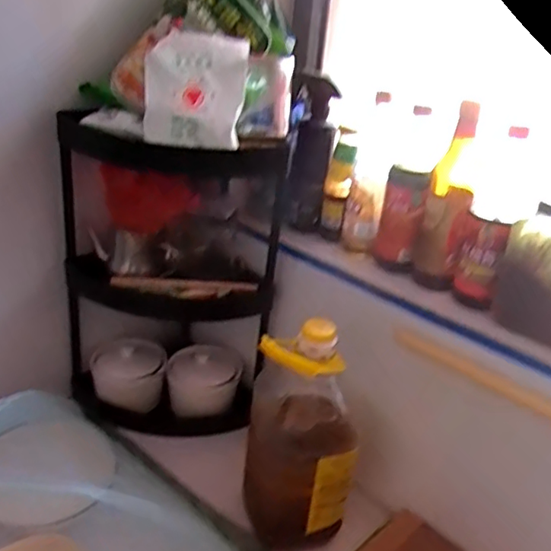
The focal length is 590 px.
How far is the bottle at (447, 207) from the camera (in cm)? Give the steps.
Endpoints: (473, 101), (426, 287)
Real size ≈ 25.5 cm
Apparent size = √((473 − 426)² + (287 − 101)²) = 192 px
Depth = focal length × real size ÷ apparent size = 590 × 25.5 ÷ 192 = 78.4 cm
